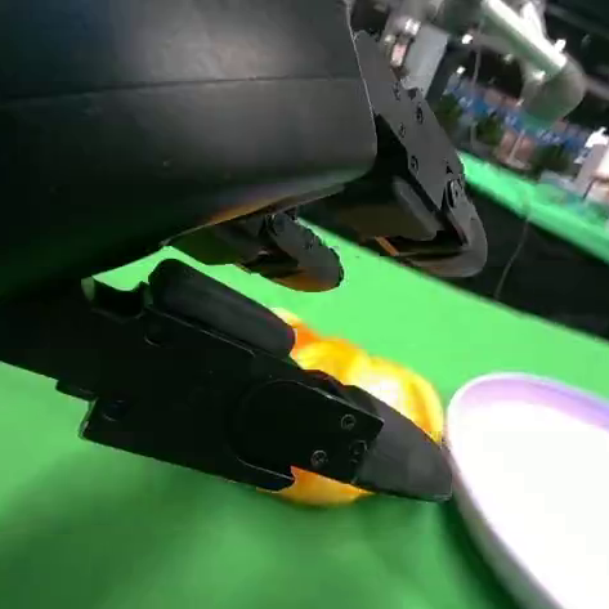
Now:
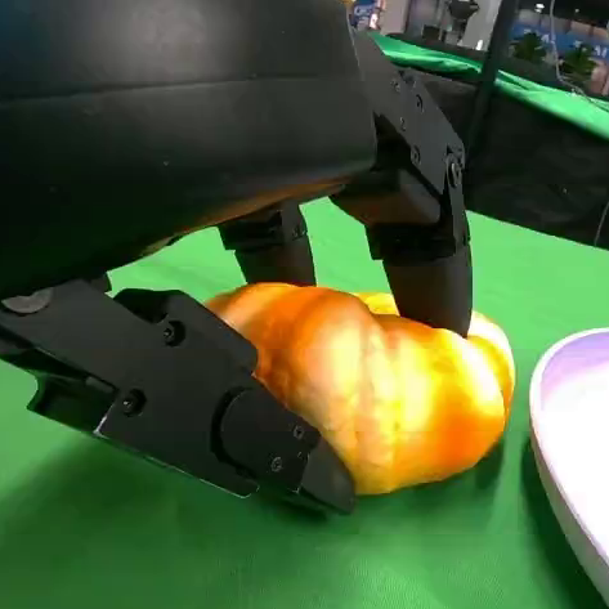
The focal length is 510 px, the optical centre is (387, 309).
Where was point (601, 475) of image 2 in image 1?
[493, 479]
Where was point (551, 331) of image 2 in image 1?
[459, 370]
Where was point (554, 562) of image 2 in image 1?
[458, 534]
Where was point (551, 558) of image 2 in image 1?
[457, 532]
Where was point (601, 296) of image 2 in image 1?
[498, 345]
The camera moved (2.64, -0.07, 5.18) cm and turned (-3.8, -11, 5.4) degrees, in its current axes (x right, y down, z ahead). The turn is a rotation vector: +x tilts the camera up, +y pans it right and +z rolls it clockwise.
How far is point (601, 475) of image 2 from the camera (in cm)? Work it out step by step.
Same point in image 1: (493, 479)
Lens distortion: small
Without the rotation = (493, 479) rotated by (3.8, 11, -5.4) degrees = (612, 436)
Parallax in y = 436 - 475 = -39 px
Pixels from centre = 436 - 309 = 127 px
Depth = (focal length * move down - pixels from centre * move ahead) / parallax = (510 * (-0.07) - 127 * 5.18) / (-39) = (-35.7 - 657.86) / (-39) = -693.56 / (-39) = 17.8 cm
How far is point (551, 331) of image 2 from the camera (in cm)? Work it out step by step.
Same point in image 1: (459, 370)
Lens distortion: small
Without the rotation = (459, 370) rotated by (3.8, 11, -5.4) degrees = (566, 326)
Parallax in x = 566 - 551 = 15 px
Pixels from centre = 566 - 387 = 179 px
Depth = (focal length * move right - pixels from centre * move ahead) / parallax = (510 * 2.64 - 179 * 5.18) / 15 = (1346.4 - 927.22) / 15 = 419.18 / 15 = 27.9 cm
